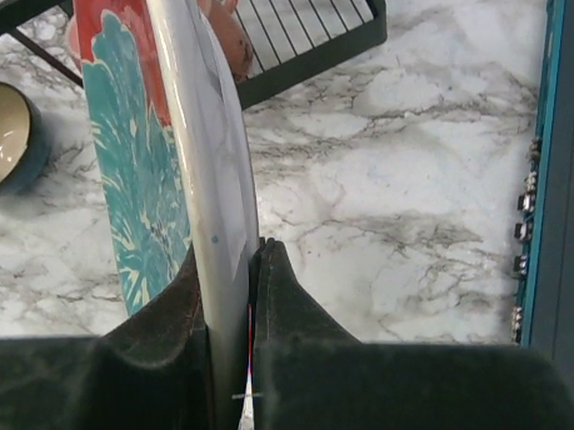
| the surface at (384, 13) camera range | 41.1 cm |
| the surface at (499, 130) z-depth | 43.7 cm |
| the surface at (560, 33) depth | 40.0 cm |
